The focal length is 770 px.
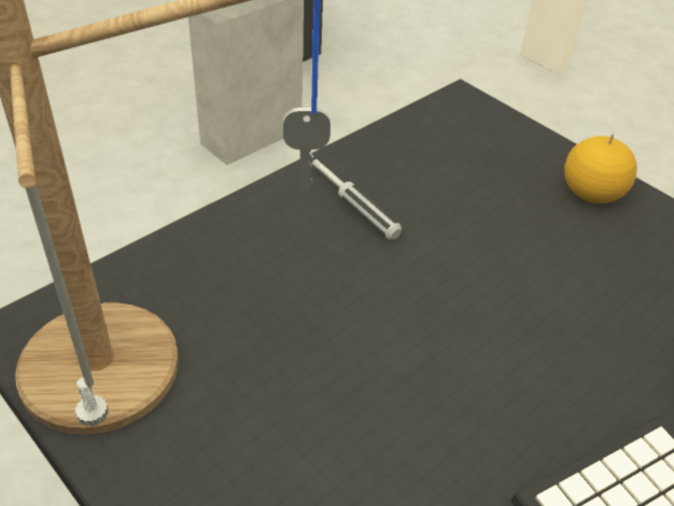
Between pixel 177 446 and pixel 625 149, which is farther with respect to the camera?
pixel 625 149

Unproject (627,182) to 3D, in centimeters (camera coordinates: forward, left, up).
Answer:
(69.4, -26.2, 6.4)

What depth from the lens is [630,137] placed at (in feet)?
7.22

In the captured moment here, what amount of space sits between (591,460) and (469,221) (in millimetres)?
258

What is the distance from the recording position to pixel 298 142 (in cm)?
43.3

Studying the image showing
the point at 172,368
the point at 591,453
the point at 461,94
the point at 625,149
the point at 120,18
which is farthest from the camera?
the point at 461,94

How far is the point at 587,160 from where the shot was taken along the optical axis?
2.274 feet

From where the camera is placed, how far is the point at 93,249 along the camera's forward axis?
1777 millimetres

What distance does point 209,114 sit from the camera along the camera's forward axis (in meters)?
1.96

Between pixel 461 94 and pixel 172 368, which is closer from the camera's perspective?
pixel 172 368

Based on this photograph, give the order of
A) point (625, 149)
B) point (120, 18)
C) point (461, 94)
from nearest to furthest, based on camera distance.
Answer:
point (120, 18) → point (625, 149) → point (461, 94)

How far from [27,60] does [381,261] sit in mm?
353

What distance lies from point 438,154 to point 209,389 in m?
0.35

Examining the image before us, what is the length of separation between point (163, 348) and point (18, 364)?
0.10 meters

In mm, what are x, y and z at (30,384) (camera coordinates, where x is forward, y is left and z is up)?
(535, 213, -92)

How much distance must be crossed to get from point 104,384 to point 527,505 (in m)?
0.30

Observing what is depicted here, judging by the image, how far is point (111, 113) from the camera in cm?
217.0

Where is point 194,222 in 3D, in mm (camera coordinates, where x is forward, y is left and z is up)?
(684, 127, 27)

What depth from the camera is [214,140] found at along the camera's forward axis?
6.577 feet

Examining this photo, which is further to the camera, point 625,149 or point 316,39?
point 625,149

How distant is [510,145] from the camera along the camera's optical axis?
78.9cm

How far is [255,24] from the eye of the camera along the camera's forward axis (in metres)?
1.82

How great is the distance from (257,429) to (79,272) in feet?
0.53
